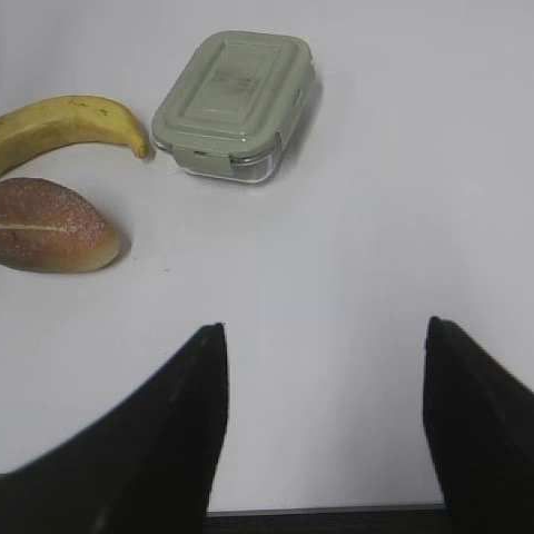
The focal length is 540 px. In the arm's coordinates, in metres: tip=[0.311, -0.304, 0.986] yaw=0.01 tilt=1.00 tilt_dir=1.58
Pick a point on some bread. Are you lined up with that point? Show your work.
Bread: at (33, 225)
Going straight down, the gripper lands at: (319, 505)
Offset right in the image ≈ -0.190 m
Offset up in the image ≈ 0.173 m
Image right, in the arm's axes = (cos(yaw), sin(yaw)) = (cos(0.01), sin(0.01)) = (1.000, 0.010)
Image up, in the arm's axes = (-sin(yaw), cos(yaw)) = (-0.010, 1.000)
Move = offset right * image right + offset up * image up = -0.190 * (1.000, 0.010) + 0.173 * (-0.010, 1.000) = (-0.192, 0.171) m
Target = tip + move = (0.311, -0.304) + (-0.192, 0.171) = (0.119, -0.133) m
Distance to move = sqrt((-0.192)^2 + 0.171^2) = 0.257 m
Lined up (within 0.02 m)? 0.257 >= 0.02, so no
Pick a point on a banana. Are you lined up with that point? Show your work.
Banana: at (53, 122)
Going straight down, the gripper lands at: (319, 505)
Offset right in the image ≈ -0.220 m
Offset up in the image ≈ 0.300 m
Image right, in the arm's axes = (cos(yaw), sin(yaw)) = (cos(0.01), sin(0.01)) = (1.000, 0.010)
Image up, in the arm's axes = (-sin(yaw), cos(yaw)) = (-0.010, 1.000)
Move = offset right * image right + offset up * image up = -0.220 * (1.000, 0.010) + 0.300 * (-0.010, 1.000) = (-0.223, 0.298) m
Target = tip + move = (0.311, -0.304) + (-0.223, 0.298) = (0.088, -0.006) m
Distance to move = sqrt((-0.223)^2 + 0.298^2) = 0.372 m
Lined up (within 0.02 m)? 0.372 >= 0.02, so no
